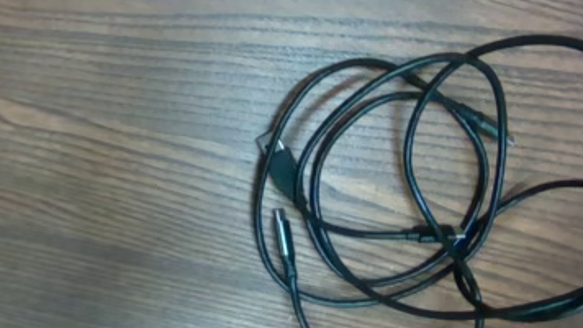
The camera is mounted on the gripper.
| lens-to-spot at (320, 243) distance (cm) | 33.0 |
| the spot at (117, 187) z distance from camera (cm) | 30.5 |
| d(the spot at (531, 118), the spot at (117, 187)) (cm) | 25.9 |
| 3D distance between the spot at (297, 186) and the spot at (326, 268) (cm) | 5.5 |
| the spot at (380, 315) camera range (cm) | 34.3 |
